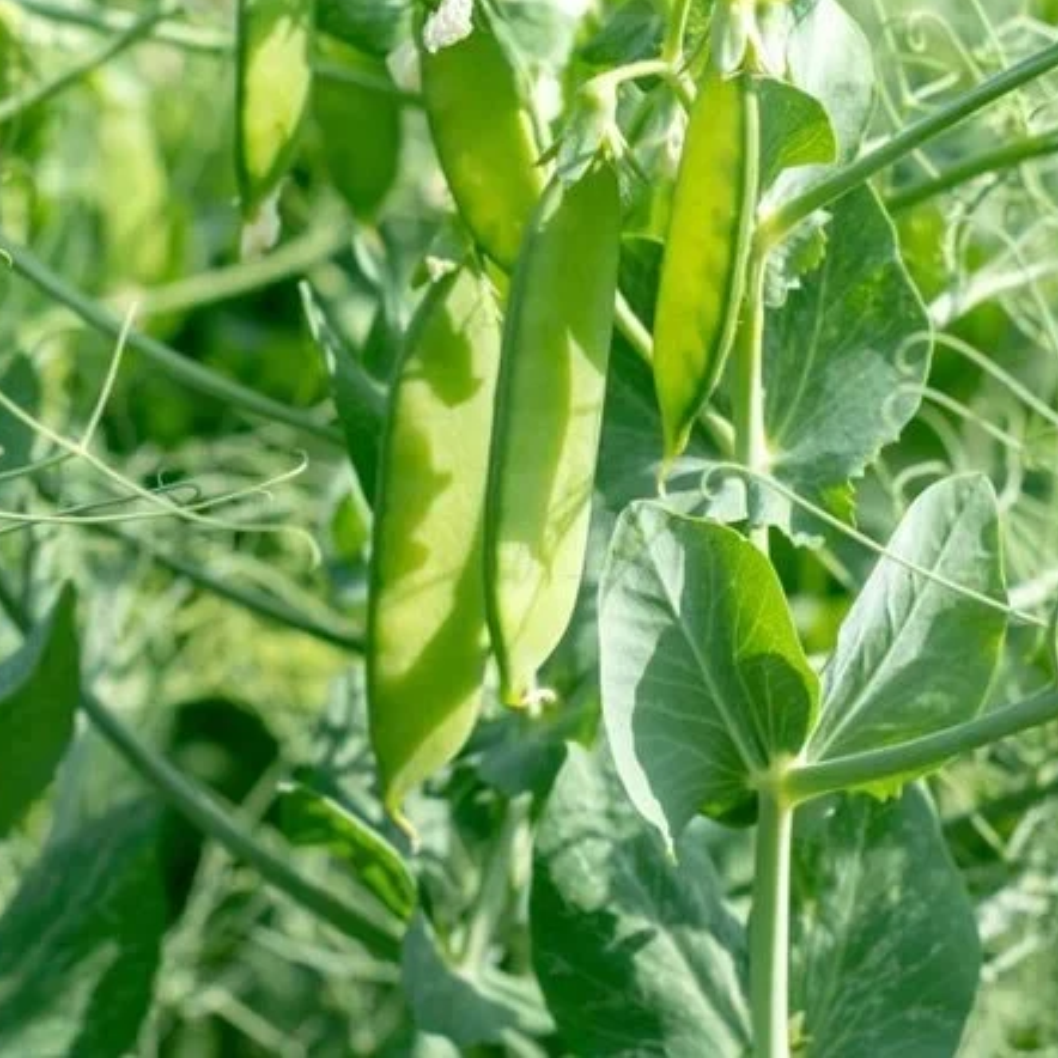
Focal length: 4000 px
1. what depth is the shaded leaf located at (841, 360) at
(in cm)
55.6 centimeters.
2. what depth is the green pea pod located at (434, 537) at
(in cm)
51.2 centimeters.
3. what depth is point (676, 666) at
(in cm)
51.7 centimeters.
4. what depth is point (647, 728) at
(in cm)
51.7 centimeters.
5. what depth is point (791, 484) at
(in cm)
55.0 centimeters.
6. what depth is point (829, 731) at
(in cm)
53.2 centimeters.
